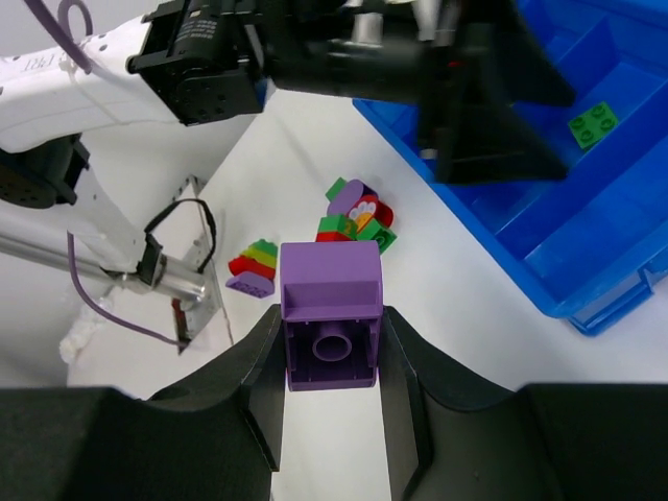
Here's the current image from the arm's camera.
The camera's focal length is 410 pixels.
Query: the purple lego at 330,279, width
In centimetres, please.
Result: Something like 3.0cm.
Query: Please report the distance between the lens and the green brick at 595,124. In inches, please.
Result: Depth: 13.1in.
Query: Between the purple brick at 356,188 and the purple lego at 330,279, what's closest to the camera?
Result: The closer one is the purple lego.
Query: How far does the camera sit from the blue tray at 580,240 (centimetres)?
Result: The blue tray at 580,240 sits about 33.1cm away.
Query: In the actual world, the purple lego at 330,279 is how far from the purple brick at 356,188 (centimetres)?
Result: Around 38.8cm, point to point.
